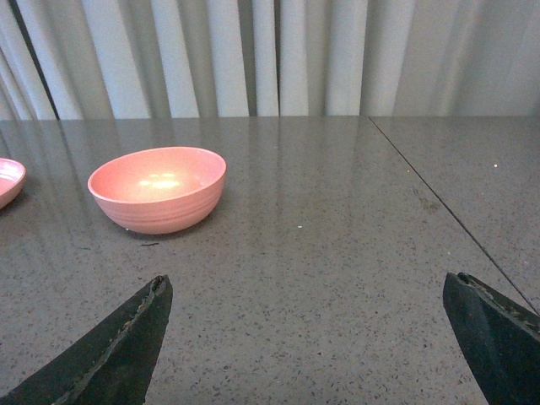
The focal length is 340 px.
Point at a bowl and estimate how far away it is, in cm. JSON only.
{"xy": [160, 190], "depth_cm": 39.7}
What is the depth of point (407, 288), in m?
0.272
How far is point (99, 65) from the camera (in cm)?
69.0
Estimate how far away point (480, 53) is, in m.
0.683
